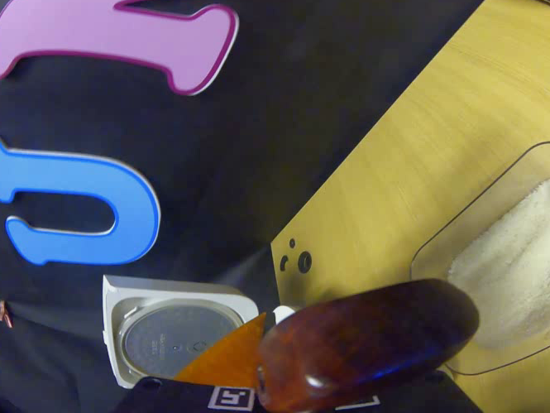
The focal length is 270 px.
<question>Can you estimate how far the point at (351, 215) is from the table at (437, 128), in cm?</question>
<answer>25.4 cm</answer>
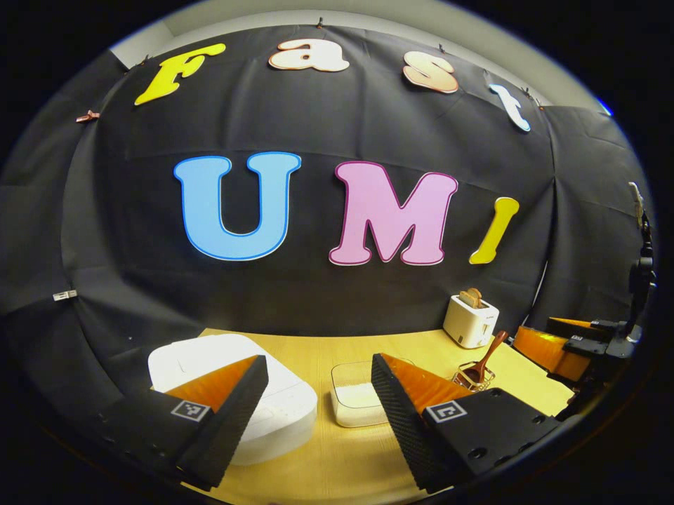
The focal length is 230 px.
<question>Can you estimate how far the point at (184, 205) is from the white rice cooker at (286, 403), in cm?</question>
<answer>56.8 cm</answer>
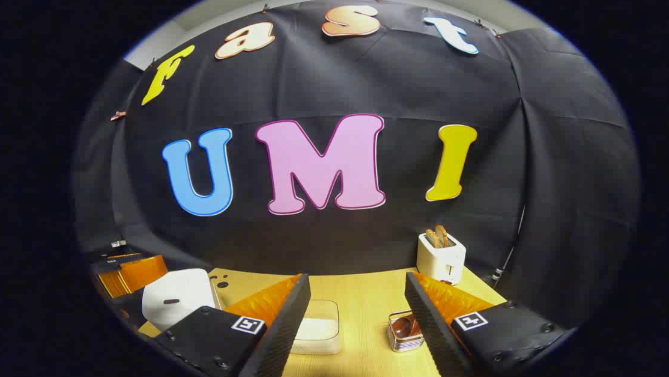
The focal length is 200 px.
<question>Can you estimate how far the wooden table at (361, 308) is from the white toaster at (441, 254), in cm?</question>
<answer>31.0 cm</answer>
